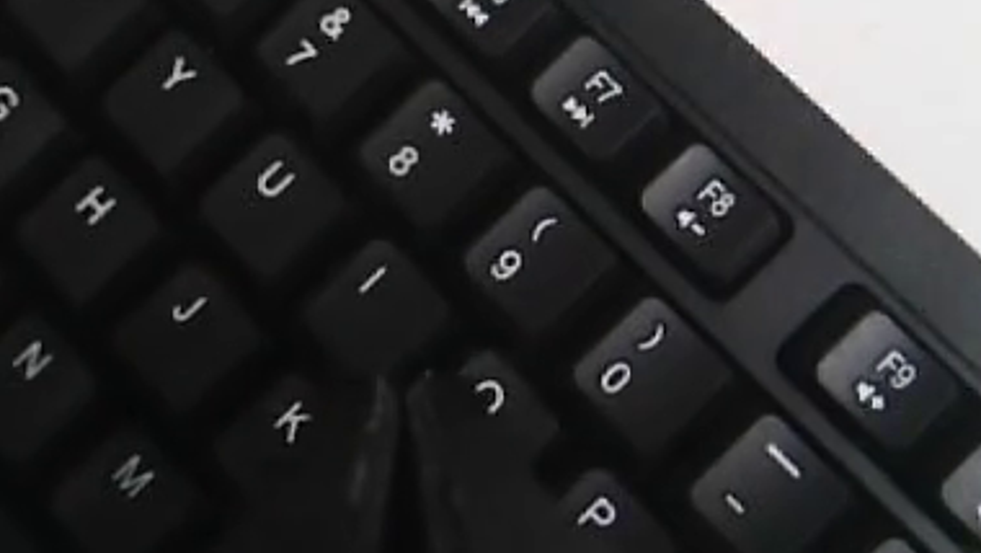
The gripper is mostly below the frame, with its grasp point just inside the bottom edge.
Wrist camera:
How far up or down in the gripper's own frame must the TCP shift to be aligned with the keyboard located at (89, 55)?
up by 1.2 in
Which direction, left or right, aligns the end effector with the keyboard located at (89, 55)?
left
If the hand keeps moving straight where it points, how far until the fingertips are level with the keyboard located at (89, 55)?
2.4 in
